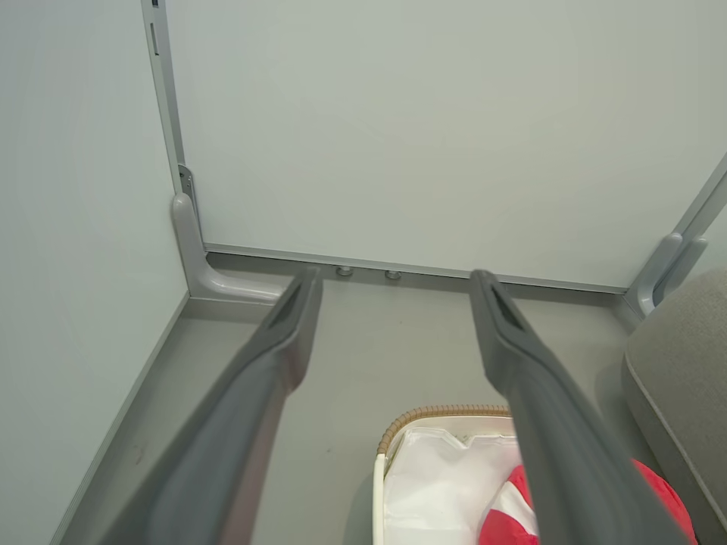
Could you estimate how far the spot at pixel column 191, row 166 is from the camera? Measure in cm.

Approx. 64 centimeters.

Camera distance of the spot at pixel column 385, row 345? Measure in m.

Approx. 0.70 meters.

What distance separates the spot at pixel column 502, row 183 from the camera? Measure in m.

Approx. 0.65 meters.

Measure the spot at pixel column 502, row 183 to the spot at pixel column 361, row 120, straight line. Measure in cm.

Approx. 28 centimeters.

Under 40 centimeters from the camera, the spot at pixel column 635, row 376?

No.

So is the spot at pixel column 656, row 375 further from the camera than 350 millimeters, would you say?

Yes.

